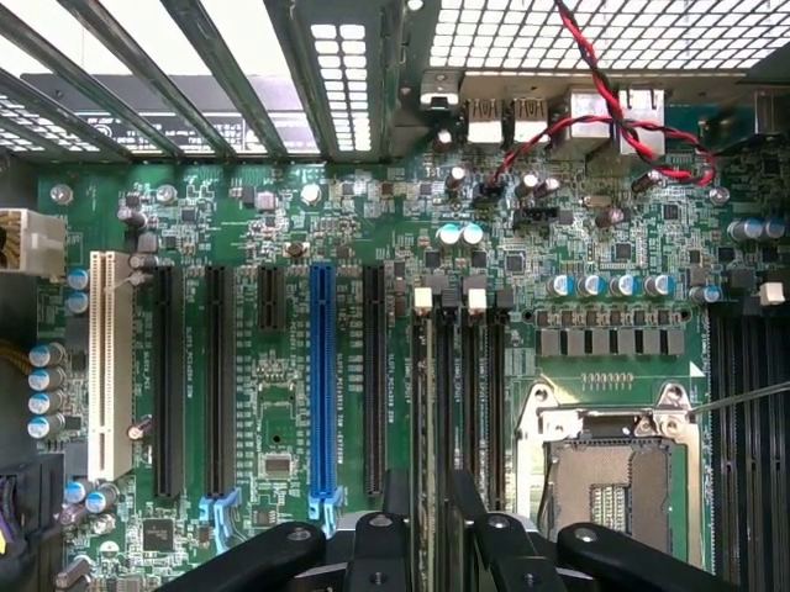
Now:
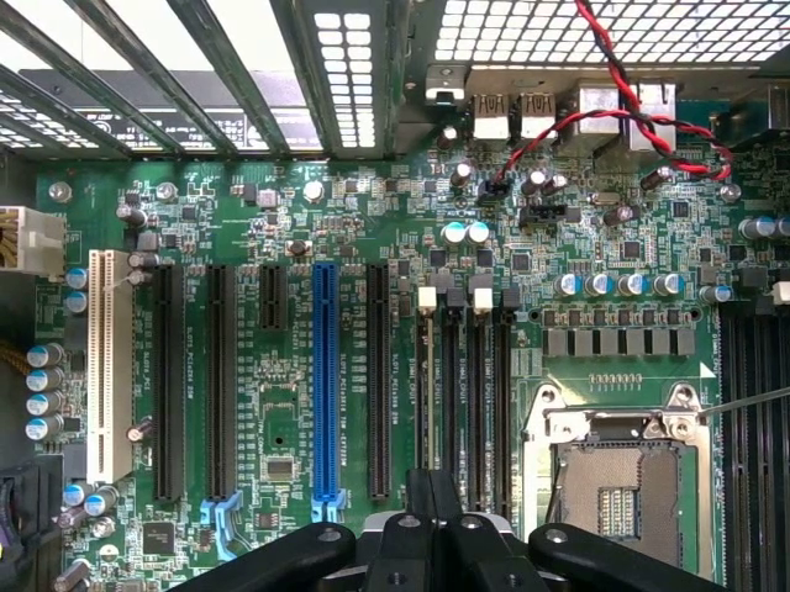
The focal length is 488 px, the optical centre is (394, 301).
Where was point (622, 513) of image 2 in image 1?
[614, 510]
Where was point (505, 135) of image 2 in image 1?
[498, 138]
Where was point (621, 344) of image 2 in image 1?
[612, 344]
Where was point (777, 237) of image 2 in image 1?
[764, 239]
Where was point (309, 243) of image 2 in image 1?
[306, 245]
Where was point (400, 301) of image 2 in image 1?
[396, 302]
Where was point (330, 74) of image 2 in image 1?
[326, 81]
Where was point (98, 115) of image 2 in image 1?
[98, 119]
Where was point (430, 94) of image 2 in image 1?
[424, 99]
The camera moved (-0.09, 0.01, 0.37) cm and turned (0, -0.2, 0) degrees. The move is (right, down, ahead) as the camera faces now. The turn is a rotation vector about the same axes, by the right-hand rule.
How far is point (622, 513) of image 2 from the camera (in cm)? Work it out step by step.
Same point in image 1: (614, 510)
Lens distortion: small
Without the rotation = (614, 510) rotated by (0, 0.2, 0) degrees = (616, 510)
Shift in x = 616 - 622 = -6 px, too small to triangulate
Depth by eye ≈ 19.3 cm
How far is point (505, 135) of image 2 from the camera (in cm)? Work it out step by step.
Same point in image 1: (498, 138)
Lens distortion: small
Without the rotation = (498, 138) rotated by (0, 0.2, 0) degrees = (500, 138)
Shift in x = 500 - 505 = -5 px, too small to triangulate
Depth by eye ≈ 18.2 cm
